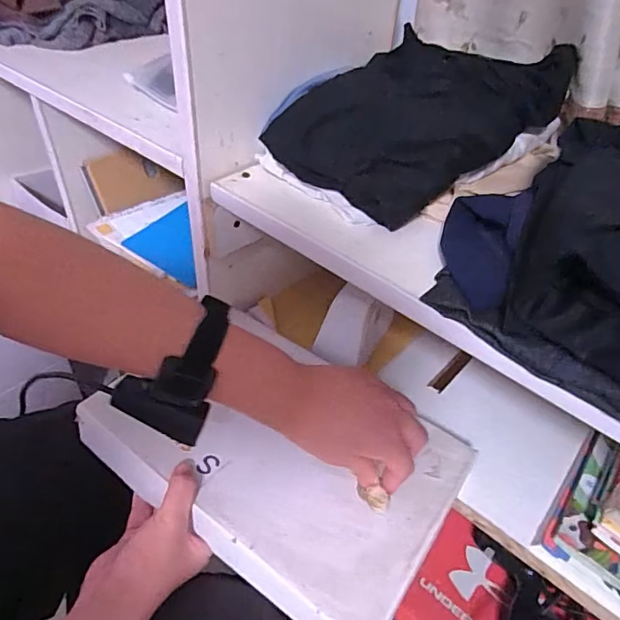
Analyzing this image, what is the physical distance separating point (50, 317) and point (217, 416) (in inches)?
8.23

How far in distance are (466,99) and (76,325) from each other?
0.369 m

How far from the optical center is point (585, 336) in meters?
0.276

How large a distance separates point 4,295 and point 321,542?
28.3cm

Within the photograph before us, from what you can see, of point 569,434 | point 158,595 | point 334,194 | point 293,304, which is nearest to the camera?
point 158,595

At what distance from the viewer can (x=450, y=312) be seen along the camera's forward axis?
0.343m

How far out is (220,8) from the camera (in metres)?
0.879

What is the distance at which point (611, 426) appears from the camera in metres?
0.299

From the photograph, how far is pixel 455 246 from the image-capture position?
38.5cm

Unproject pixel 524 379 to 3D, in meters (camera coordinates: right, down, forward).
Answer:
(0.141, 0.046, 0.327)

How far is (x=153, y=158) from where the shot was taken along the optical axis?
487 millimetres

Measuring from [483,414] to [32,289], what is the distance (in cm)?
45.9

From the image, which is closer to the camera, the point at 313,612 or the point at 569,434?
the point at 313,612

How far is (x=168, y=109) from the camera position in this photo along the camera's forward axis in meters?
0.541

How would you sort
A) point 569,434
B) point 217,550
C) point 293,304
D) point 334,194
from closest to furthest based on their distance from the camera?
point 217,550, point 334,194, point 569,434, point 293,304

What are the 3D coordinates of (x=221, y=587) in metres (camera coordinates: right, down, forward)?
(-0.066, 0.209, 0.375)

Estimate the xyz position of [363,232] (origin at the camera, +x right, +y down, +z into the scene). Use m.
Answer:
(0.046, -0.067, 0.430)

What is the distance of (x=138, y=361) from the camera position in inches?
12.61

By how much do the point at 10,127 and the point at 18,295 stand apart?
762mm

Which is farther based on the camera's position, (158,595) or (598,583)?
(598,583)

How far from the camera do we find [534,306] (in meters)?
0.294

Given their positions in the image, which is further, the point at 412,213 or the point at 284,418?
the point at 412,213

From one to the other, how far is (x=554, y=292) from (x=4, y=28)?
2.539 feet
